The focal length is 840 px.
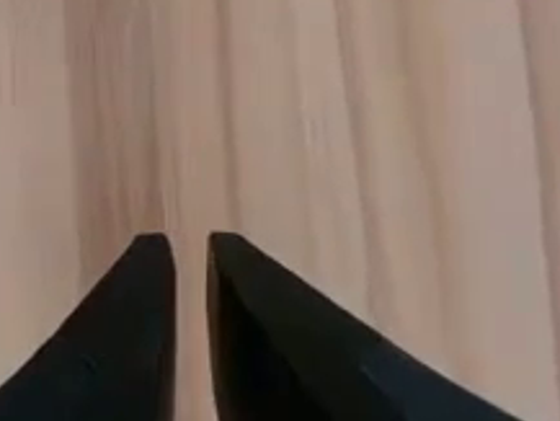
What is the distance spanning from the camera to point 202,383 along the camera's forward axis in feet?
0.882

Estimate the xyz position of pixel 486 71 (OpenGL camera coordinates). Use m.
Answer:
(0.063, 0.044, -0.276)

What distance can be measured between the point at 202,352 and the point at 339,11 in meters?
0.116

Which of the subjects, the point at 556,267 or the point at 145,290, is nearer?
the point at 145,290

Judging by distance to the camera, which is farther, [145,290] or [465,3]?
[465,3]

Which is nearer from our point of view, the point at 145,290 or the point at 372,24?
the point at 145,290

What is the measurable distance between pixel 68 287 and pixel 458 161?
129mm

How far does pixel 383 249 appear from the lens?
27.4cm

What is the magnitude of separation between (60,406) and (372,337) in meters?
0.029

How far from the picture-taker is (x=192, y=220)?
0.267m

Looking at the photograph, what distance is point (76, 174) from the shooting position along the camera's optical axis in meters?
0.263

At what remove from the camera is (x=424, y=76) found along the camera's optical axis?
274mm

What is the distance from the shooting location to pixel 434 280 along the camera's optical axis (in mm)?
276

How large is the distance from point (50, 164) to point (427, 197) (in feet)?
0.392

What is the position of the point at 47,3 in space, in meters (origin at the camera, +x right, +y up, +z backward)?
(-0.075, 0.067, -0.260)

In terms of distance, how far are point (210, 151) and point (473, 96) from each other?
0.084 m

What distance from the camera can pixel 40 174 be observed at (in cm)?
26.1

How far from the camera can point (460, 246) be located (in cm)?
27.7

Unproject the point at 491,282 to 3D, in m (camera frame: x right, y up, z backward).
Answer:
(0.063, -0.021, -0.278)

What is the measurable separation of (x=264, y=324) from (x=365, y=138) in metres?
0.195

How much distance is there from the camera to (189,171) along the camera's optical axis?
267 millimetres
